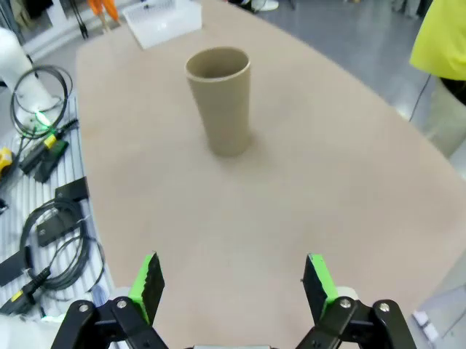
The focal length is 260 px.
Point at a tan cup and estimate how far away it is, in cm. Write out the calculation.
Pixel: (217, 70)
Edge pixels: (196, 101), (248, 101)
Apparent span = 248 − 196 = 52 px
Actual span ≈ 7.2 cm
Depth = focal length × actual span ÷ apparent span = 260 × 7.2 ÷ 52 = 36.0 cm
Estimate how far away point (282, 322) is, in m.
0.29
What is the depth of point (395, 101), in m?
1.73
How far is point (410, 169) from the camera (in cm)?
38.7
